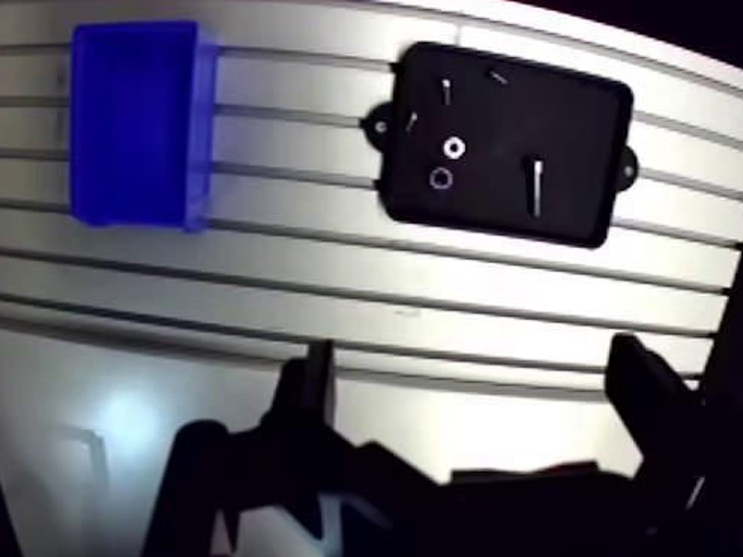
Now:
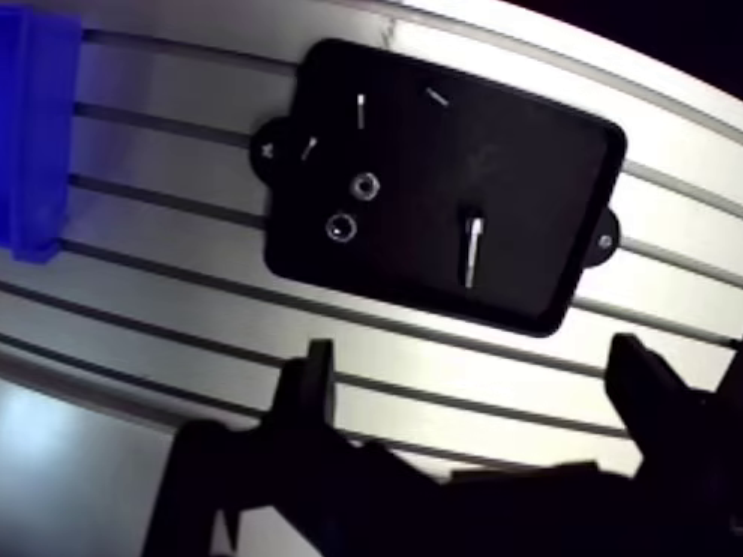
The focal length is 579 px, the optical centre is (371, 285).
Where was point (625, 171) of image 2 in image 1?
[636, 119]
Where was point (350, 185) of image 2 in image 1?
[443, 148]
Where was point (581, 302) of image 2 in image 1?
[617, 222]
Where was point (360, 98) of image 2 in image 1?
[446, 82]
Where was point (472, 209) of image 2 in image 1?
[531, 156]
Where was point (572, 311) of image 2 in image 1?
[612, 229]
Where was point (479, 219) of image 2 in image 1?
[539, 162]
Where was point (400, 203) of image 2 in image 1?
[479, 157]
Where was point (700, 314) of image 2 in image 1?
[707, 223]
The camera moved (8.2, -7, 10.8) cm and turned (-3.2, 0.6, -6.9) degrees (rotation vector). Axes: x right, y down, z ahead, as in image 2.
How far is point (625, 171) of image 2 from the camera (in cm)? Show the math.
In image 1: (636, 119)
Lens distortion: too large to triangulate
Depth ≈ 35.2 cm
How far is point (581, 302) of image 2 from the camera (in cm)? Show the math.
In image 1: (617, 222)
Lens distortion: too large to triangulate
Depth ≈ 38.8 cm
